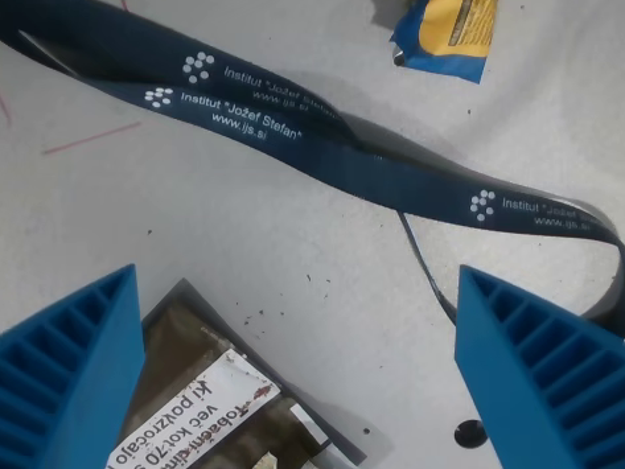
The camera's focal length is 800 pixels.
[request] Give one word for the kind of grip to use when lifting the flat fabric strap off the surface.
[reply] Pinch
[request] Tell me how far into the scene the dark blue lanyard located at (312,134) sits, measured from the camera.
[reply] 33.8 centimetres
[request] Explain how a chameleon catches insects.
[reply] It shoots out its long, sticky tongue to grab them.
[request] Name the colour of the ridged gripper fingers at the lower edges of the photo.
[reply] Blue
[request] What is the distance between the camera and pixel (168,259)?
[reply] 37.3 centimetres
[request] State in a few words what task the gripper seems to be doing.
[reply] Picking up scattered items
